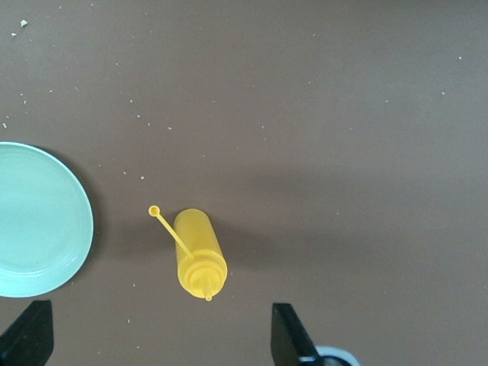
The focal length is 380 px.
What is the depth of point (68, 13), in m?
0.434
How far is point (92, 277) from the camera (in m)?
0.500
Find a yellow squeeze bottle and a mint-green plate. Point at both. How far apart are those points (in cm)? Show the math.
Yellow squeeze bottle: pixel (202, 265), depth: about 34.3 cm
Mint-green plate: pixel (10, 216), depth: about 47.3 cm
Gap across the image: about 24.1 cm
Depth gap = 47.3 - 34.3 = 13.0 cm
Distance = sqrt(gap across the image^2 + depth gap^2) = sqrt(24.1^2 + 13.0^2) = 27.4 cm
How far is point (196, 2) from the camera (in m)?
0.438
